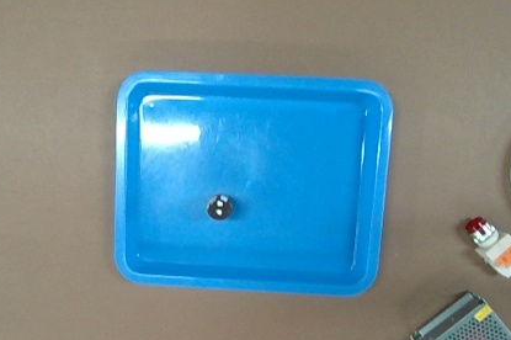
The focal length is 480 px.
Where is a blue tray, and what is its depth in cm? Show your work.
Location: (296, 148)
Opposite edges: (115, 178), (385, 188)
Span in the image = √((385 - 115)² + (188 - 178)²) = 270 px
Actual span ≈ 33.3 cm
Depth = focal length · actual span / span in the image = 480 · 33.3 / 270 = 59.2 cm
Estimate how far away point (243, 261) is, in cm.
63.1
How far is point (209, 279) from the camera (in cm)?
61.1
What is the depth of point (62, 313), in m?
0.65
